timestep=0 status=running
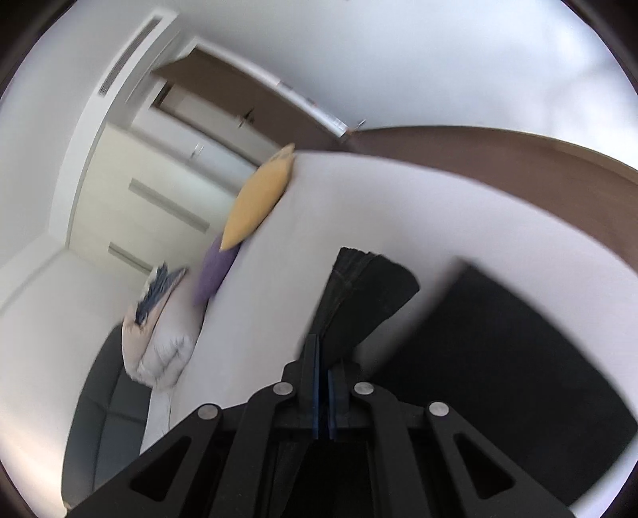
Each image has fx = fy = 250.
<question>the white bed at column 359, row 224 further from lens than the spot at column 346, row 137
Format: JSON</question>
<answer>{"value": false}</answer>
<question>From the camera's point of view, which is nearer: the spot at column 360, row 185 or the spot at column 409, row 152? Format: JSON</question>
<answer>{"value": "spot at column 360, row 185"}</answer>
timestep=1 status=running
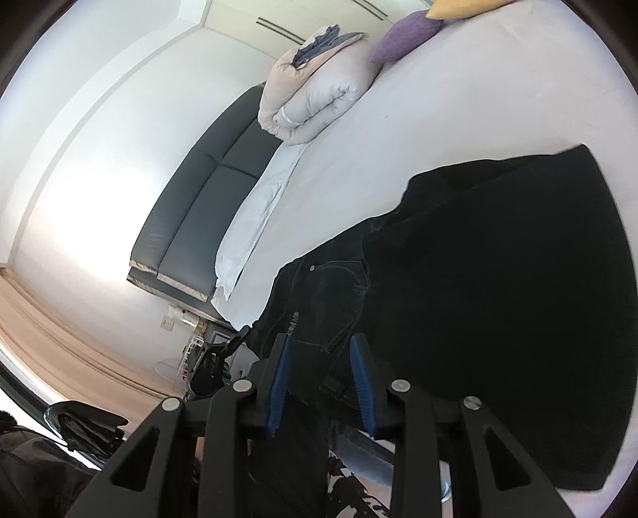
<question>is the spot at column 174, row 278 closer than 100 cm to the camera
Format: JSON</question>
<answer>{"value": false}</answer>
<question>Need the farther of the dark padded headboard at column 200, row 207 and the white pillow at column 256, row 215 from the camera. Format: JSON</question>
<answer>{"value": "dark padded headboard"}</answer>
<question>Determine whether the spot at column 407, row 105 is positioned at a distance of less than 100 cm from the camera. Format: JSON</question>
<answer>{"value": true}</answer>
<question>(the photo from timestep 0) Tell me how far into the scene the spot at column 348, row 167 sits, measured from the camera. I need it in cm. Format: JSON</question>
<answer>{"value_cm": 44.5}</answer>
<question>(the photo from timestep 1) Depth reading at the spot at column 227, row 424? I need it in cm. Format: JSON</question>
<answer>{"value_cm": 6.2}</answer>
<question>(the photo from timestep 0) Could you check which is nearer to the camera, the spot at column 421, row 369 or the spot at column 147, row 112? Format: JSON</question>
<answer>{"value": "spot at column 421, row 369"}</answer>
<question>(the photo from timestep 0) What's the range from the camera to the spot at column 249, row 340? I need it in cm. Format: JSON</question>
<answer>{"value_cm": 49.0}</answer>
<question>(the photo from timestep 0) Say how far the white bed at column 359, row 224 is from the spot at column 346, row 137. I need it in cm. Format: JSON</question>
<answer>{"value_cm": 279.2}</answer>
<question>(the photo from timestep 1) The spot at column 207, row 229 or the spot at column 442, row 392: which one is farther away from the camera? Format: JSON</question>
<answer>{"value": "spot at column 207, row 229"}</answer>
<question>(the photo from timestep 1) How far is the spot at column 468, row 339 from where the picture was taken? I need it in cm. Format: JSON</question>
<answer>{"value_cm": 14.0}</answer>
